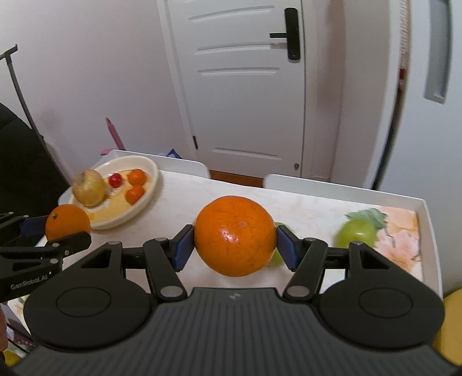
Could you check if the red cherry tomato @ x=116, y=179 is to the left or right of the big orange @ x=234, y=231 in this image? Answer in JSON. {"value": "left"}
Looking at this image, is the big orange @ x=234, y=231 too wide for a gripper whose fingers open to 0.07 m? Answer in JSON. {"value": false}
Which is it for the red cherry tomato @ x=116, y=179 to reach the big orange @ x=234, y=231: farther from the camera, or closer to it? Answer in JSON. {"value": "closer"}
